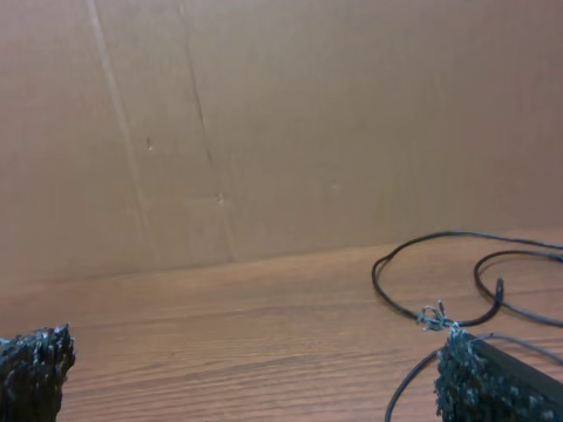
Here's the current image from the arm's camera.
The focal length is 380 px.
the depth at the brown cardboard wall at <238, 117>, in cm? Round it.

The brown cardboard wall at <238, 117> sits about 59 centimetres away.

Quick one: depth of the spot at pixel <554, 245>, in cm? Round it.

Roughly 55 centimetres from the viewpoint.

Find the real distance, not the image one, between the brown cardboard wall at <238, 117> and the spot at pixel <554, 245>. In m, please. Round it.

I'd say 0.49 metres.

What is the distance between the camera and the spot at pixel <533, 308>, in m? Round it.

It's 0.43 metres away.

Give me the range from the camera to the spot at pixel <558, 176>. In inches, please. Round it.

I'd estimate 23 inches.

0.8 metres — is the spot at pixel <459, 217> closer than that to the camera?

yep

